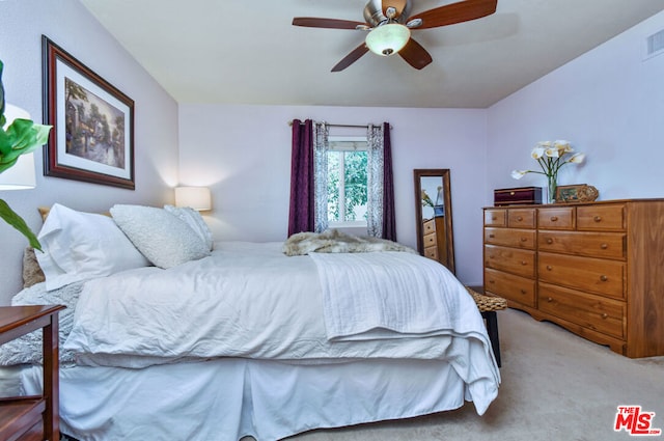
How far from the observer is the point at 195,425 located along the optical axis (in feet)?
4.17

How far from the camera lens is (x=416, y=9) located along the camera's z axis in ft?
6.24

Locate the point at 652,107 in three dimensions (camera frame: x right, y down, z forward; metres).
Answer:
(2.40, -0.85, 2.12)

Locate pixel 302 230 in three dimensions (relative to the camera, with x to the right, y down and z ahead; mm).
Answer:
(-364, 128, 3482)

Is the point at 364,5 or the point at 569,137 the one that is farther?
the point at 569,137

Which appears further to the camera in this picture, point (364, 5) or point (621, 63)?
point (621, 63)

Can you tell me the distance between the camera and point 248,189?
357 cm

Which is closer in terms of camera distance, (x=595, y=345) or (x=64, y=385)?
(x=64, y=385)

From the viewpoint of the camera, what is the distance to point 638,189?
2186mm

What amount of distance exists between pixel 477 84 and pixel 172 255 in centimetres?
337

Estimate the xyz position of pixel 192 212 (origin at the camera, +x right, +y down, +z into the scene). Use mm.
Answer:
(-1239, -74, 2510)

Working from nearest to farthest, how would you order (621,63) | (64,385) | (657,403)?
1. (64,385)
2. (657,403)
3. (621,63)

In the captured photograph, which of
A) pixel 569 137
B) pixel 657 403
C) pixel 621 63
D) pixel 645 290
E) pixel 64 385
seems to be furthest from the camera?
pixel 569 137

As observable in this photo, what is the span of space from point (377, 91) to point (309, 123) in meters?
0.89

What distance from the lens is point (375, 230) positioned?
3.63 m

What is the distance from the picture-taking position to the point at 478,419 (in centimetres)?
141

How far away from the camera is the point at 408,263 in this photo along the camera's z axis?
151 centimetres

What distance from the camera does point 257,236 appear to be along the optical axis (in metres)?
3.59

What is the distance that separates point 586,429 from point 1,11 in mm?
3342

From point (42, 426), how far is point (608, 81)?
4.04 metres

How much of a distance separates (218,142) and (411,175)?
2.52 m

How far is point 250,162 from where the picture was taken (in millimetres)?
3566

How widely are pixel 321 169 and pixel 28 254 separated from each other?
2.70 m
